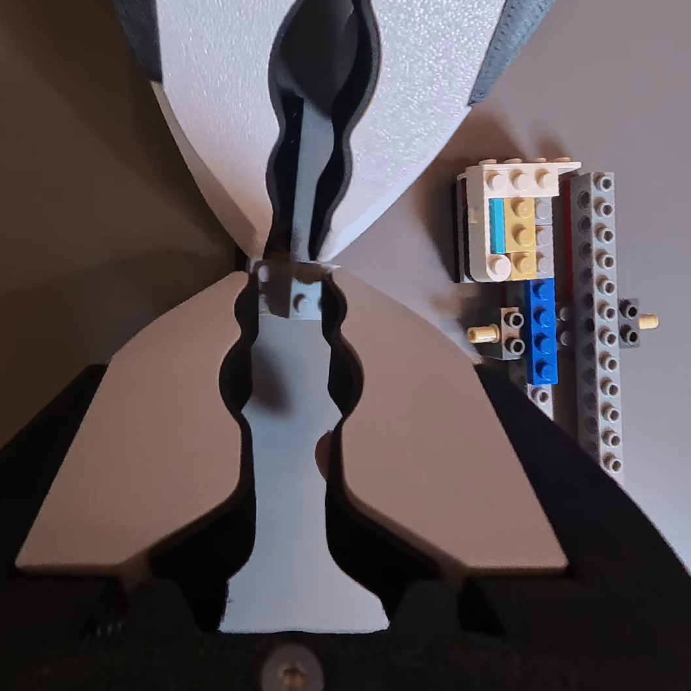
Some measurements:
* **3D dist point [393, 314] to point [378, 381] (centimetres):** 2.2
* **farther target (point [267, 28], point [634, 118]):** point [634, 118]
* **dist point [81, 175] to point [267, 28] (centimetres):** 7.7
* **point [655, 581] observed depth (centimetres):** 6.8
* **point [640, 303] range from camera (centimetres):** 19.3
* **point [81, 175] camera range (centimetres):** 13.9
